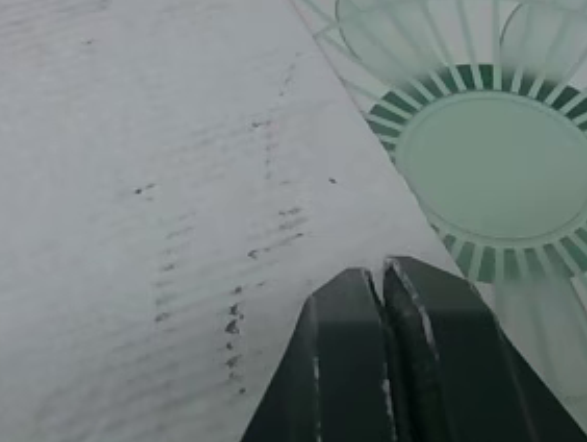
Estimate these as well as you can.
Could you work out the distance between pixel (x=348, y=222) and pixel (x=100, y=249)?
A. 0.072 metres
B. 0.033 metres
B.

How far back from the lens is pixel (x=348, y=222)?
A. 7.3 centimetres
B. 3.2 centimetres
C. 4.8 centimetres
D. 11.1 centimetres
D.

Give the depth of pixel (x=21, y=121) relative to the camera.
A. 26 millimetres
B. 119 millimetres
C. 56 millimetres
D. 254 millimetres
B.

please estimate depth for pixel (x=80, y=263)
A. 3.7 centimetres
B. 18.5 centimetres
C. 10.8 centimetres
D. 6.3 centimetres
C.

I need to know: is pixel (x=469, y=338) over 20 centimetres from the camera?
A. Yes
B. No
B.

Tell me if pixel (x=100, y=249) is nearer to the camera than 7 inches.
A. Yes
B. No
A.

